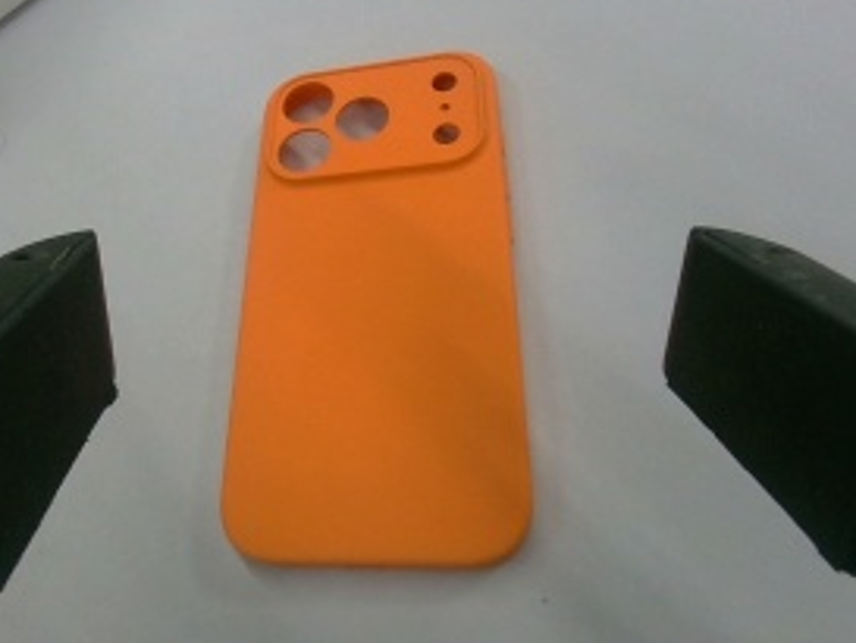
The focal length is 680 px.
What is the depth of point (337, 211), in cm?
19.7
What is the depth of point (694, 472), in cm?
15.4
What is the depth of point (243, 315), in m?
0.189
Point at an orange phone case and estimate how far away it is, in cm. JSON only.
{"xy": [377, 478], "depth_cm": 16.0}
